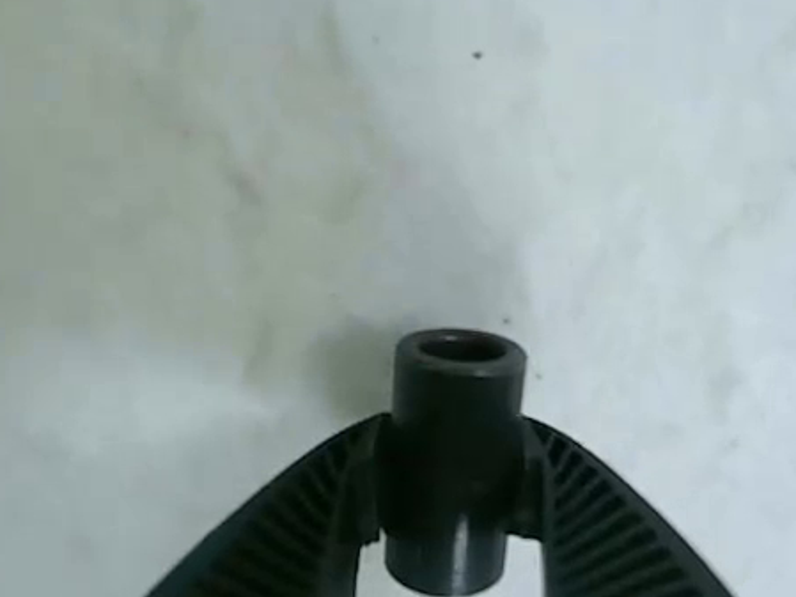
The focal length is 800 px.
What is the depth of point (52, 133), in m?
0.118
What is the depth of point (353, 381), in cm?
13.1
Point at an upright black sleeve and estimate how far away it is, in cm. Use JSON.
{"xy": [454, 454], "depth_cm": 11.0}
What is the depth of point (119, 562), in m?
0.143
